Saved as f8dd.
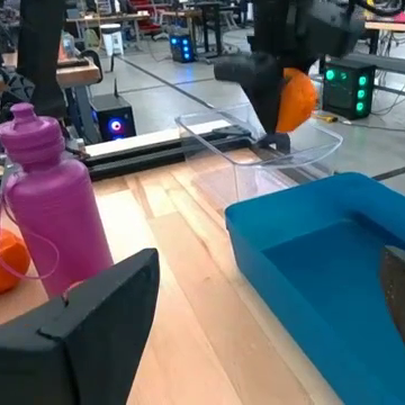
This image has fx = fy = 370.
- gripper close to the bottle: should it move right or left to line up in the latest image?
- left
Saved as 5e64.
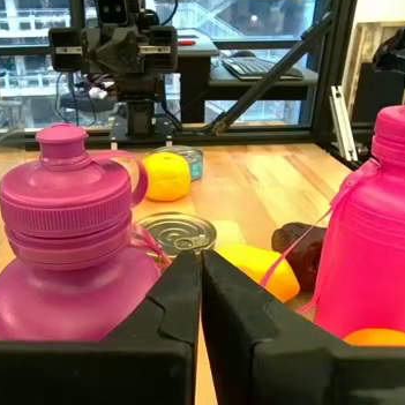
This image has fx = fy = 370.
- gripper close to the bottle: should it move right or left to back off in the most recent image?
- left
